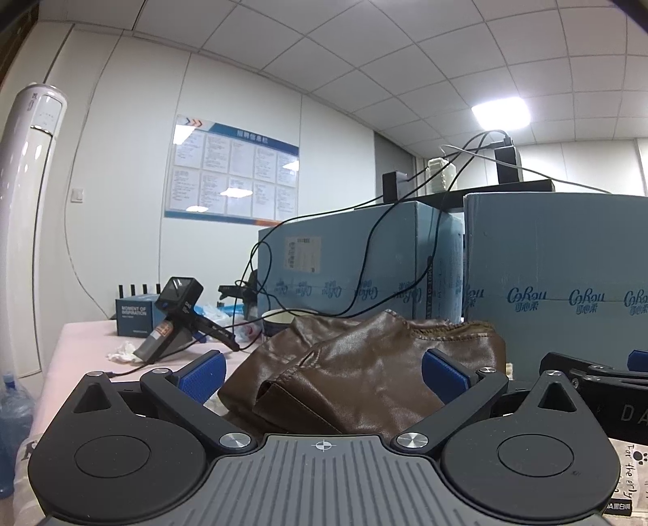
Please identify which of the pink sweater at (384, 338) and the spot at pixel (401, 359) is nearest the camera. No pink sweater in this image
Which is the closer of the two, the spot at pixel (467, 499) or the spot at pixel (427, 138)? The spot at pixel (467, 499)
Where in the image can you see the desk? (81, 335)
